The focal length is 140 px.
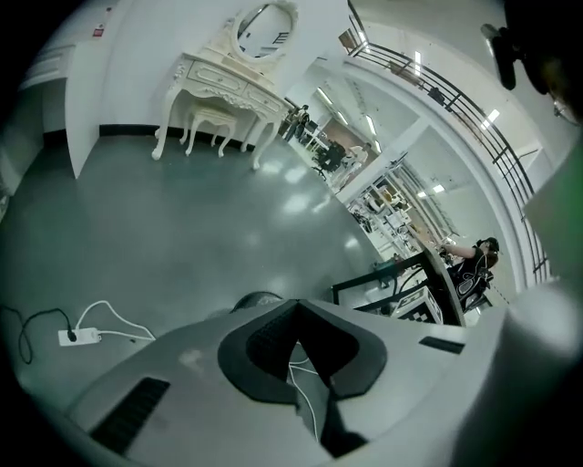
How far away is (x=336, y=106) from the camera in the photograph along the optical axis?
4.573 metres

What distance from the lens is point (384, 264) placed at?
1794 millimetres

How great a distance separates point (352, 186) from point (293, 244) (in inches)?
82.09

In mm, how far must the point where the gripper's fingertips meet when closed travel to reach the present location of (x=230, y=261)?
708

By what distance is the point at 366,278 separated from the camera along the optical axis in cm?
89.3

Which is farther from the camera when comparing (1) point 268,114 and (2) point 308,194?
(2) point 308,194

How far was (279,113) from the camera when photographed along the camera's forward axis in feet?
3.233

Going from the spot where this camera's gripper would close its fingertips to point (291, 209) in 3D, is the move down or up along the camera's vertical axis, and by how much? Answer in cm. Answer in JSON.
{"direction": "up", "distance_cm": 29.1}

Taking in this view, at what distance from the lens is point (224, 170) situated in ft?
3.628

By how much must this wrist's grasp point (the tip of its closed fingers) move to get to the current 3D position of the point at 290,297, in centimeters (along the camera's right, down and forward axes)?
(-3.6, 35.7, 70.2)

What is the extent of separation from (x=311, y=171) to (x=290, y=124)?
243.6 centimetres

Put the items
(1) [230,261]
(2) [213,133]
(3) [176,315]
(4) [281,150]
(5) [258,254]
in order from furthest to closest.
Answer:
(4) [281,150], (2) [213,133], (5) [258,254], (1) [230,261], (3) [176,315]

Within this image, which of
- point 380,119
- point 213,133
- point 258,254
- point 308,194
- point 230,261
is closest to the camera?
point 230,261

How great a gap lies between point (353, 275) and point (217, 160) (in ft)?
6.066

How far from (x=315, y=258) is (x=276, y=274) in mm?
457

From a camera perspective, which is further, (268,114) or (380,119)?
(380,119)

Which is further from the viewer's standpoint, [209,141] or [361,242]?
[361,242]

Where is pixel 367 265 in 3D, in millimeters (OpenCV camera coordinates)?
(1078, 498, 1867)

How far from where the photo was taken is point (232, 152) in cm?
135.3

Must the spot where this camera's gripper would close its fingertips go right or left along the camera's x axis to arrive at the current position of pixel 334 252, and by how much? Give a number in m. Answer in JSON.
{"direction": "right", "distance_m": 0.433}

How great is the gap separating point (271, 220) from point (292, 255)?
1.115ft

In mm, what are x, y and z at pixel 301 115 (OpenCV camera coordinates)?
(229, -3625, 3511)

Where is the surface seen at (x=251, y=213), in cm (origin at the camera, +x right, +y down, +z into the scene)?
(-32.6, -14.1, 102.1)

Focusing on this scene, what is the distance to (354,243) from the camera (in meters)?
2.000

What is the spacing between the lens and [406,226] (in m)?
2.169

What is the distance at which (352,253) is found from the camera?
5.794 feet

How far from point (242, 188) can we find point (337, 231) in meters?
1.319
